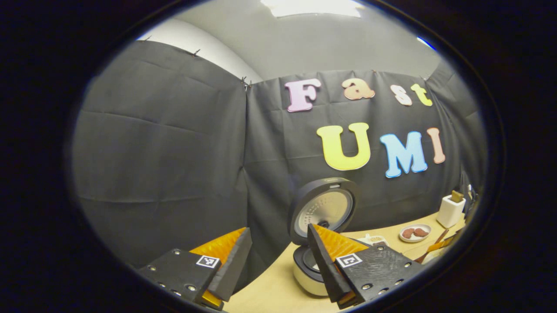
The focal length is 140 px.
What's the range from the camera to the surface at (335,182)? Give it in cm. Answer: 36.7 cm
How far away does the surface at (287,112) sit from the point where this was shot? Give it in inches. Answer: 42.3 in
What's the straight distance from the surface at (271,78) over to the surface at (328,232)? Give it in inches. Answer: 162.1 in
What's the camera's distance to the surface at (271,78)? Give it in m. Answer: 3.308 m
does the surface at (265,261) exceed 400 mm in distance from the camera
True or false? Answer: True
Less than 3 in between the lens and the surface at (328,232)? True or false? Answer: False
